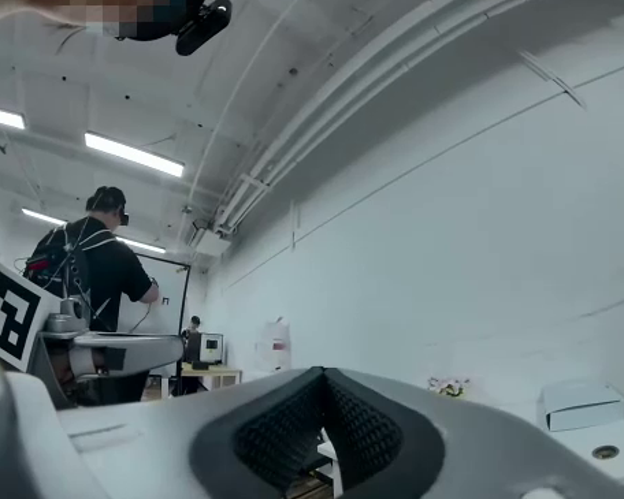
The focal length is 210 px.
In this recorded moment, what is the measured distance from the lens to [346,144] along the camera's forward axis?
1846 mm

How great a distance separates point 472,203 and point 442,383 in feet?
2.83

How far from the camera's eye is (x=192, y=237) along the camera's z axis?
3316 millimetres

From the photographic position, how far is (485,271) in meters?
0.76

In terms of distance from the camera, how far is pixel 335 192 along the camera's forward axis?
5.810ft

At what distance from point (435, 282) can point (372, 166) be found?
1.00m

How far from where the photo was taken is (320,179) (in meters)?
2.01

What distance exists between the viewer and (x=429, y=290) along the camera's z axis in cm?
94.8

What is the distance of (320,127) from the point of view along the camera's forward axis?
1.52 meters

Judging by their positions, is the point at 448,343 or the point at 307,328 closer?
the point at 448,343

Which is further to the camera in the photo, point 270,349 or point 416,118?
point 270,349

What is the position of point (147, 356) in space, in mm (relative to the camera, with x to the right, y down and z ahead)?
(-146, 89, 141)

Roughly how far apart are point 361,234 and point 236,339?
2358 mm

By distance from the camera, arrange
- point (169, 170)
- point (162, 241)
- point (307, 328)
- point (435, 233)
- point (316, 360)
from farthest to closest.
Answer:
point (162, 241), point (169, 170), point (307, 328), point (316, 360), point (435, 233)

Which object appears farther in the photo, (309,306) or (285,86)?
(285,86)

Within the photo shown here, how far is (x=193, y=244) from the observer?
11.214ft

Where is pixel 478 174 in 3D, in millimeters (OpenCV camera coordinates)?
(857, -414, 874)

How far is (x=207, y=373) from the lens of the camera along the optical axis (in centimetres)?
196.7

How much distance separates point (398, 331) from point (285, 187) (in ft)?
7.17

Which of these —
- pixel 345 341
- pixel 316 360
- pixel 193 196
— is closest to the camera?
pixel 345 341

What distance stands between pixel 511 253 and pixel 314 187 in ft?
5.72

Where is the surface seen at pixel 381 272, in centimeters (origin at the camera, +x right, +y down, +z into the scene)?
(42.0, 13.8, 120.8)

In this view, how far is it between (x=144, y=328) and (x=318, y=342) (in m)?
1.27
